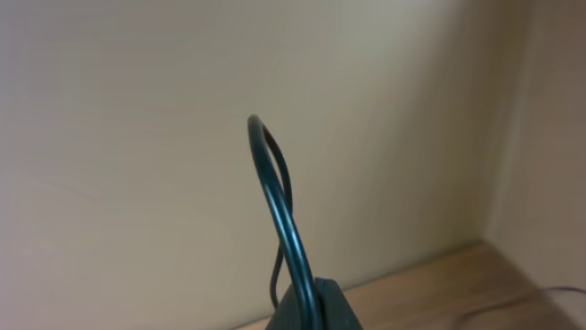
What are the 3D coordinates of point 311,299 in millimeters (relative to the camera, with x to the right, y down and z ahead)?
(4, 28, 77)

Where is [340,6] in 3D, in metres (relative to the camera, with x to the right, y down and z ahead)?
(0.065, -0.218, 0.499)

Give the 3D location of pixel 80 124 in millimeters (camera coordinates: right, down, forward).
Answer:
(-274, -52, 490)

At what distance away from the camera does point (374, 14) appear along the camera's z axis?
519mm

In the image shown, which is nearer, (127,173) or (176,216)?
(127,173)

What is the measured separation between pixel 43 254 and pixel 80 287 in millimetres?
86

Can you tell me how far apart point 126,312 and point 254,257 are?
245 mm

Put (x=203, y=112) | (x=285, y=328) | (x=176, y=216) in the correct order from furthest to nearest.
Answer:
(x=176, y=216) > (x=203, y=112) > (x=285, y=328)

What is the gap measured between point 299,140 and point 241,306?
0.380 m

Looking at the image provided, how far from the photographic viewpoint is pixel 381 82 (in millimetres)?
582

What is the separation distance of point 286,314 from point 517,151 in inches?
30.81

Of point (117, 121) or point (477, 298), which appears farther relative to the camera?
point (477, 298)

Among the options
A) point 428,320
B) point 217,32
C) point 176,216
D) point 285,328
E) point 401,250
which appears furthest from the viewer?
point 401,250

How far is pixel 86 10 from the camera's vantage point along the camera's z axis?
42.3 centimetres

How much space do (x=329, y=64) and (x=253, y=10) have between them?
135 mm

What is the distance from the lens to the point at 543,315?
27.76 inches

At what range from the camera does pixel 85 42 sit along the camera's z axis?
44.0 centimetres

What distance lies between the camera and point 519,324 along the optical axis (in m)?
0.697

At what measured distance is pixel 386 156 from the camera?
663 mm

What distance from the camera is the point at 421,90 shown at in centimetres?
61.1

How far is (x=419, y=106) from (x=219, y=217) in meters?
0.393

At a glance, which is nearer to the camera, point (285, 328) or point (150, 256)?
point (285, 328)

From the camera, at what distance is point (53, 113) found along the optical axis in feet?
1.554
